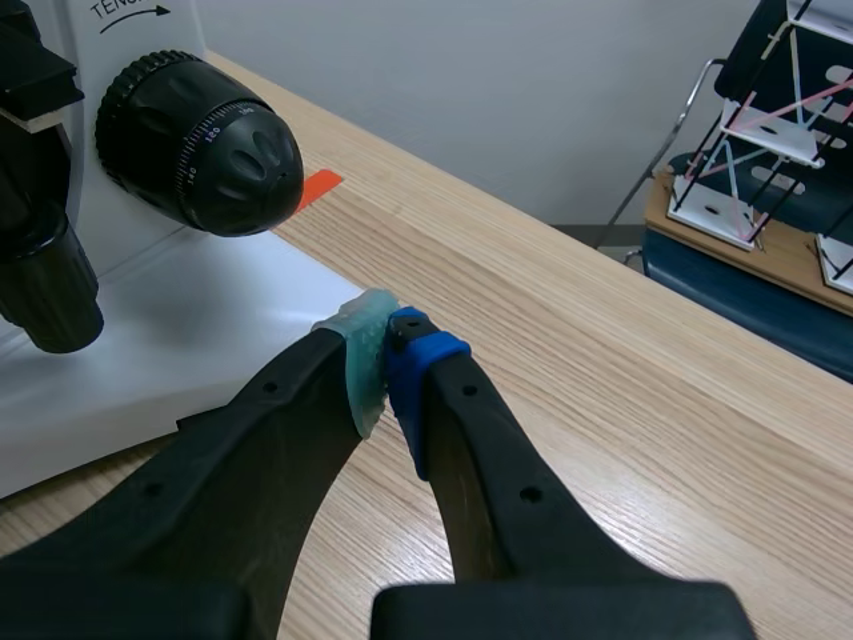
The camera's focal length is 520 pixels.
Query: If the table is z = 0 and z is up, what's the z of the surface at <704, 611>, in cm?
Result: 19.7 centimetres
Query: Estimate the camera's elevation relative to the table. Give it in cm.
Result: 24.2 centimetres
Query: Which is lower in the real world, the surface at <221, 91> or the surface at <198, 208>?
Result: The surface at <198, 208>
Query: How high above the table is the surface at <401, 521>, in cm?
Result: 0.0 centimetres
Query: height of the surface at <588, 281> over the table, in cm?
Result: 0.0 centimetres
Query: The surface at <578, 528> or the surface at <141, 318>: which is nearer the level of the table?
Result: The surface at <141, 318>
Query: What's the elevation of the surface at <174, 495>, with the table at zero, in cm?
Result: 17.3 centimetres
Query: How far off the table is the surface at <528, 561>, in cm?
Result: 18.3 centimetres
